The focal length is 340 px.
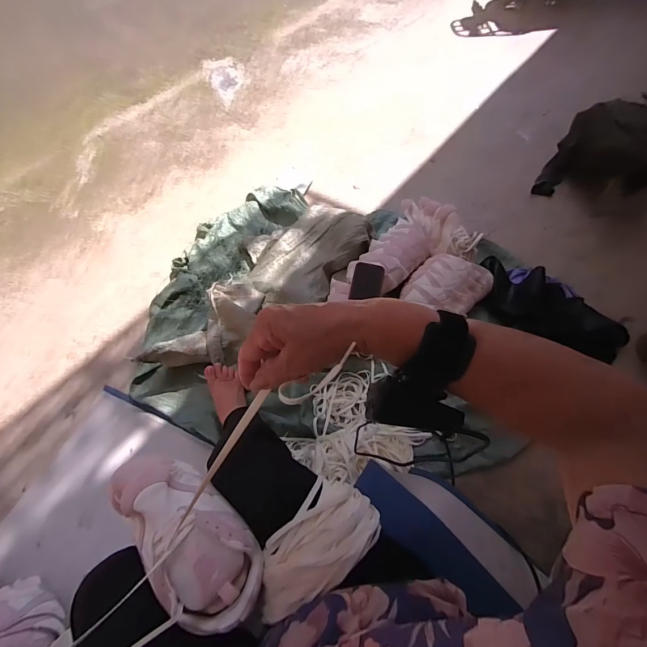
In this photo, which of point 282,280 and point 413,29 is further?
point 413,29

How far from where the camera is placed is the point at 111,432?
879 millimetres

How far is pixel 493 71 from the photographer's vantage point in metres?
1.833

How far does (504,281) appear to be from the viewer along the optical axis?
3.491 ft

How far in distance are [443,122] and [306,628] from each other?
72.06 inches

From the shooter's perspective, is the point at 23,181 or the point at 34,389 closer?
the point at 34,389

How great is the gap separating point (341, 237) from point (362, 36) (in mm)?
1734

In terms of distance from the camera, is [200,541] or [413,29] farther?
[413,29]

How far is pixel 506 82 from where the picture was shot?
178.5cm

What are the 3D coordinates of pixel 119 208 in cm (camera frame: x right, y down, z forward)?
(-76.8, -43.1, 129.3)

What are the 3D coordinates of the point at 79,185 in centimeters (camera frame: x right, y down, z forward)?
(-97.1, -54.9, 136.9)

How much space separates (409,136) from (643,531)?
5.433 ft

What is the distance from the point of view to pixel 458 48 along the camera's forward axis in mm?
1964

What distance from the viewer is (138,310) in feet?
3.502

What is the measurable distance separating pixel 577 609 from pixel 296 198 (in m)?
1.308

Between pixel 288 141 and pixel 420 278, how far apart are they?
95.9 centimetres

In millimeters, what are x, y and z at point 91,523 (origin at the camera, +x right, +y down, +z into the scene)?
(-520, 449, 770)

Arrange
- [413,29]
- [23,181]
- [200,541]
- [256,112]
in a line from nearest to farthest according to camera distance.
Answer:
[200,541] < [23,181] < [256,112] < [413,29]

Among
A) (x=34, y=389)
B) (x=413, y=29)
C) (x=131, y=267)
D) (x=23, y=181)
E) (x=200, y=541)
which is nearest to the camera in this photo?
(x=200, y=541)

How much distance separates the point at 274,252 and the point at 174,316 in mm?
360

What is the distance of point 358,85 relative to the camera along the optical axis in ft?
5.755

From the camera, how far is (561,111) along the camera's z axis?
63.52 inches

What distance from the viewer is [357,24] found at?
2.086 m
